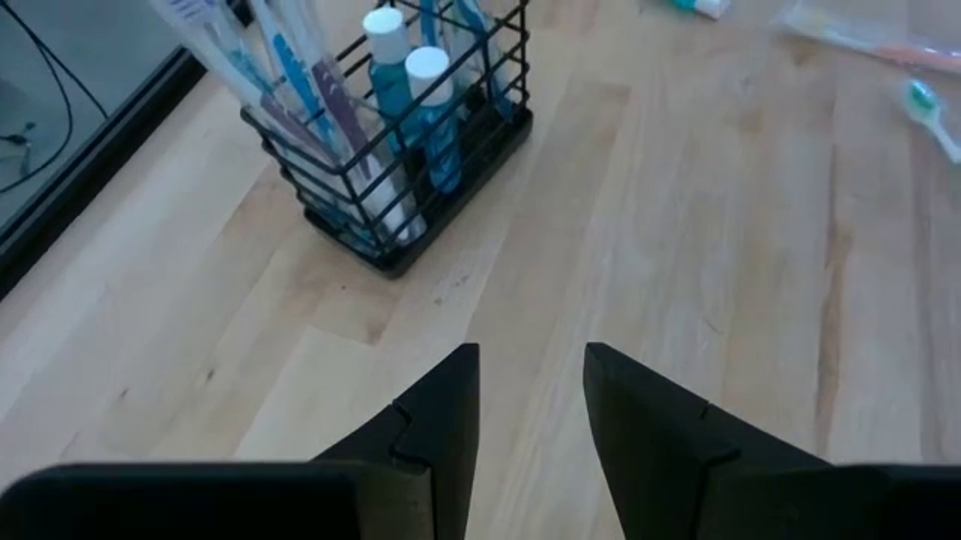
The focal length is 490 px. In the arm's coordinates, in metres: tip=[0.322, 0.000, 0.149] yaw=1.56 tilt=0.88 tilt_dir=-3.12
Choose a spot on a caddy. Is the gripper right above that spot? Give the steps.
Caddy: pixel (382, 143)
Spot straight below the gripper: (517, 470)
Gap right in the picture ~ -0.062 m
Gap up in the picture ~ 0.136 m
Picture right, in the arm's axes = (cos(yaw), sin(yaw)) = (cos(1.56), sin(1.56)) = (0.011, 1.000)
Picture up, in the arm's axes = (-sin(yaw), cos(yaw)) = (-1.000, 0.011)
Move = gap right * picture right + gap up * picture up = -0.062 * (0.011, 1.000) + 0.136 * (-1.000, 0.011) = (-0.137, -0.061) m
New position = tip + move = (0.322, 0.000) + (-0.137, -0.061) = (0.185, -0.061) m
Distance to move = sqrt((-0.137)**2 + (-0.061)**2) = 0.150 m
Lined up (within 0.02 m)? 0.150 >= 0.02, so no
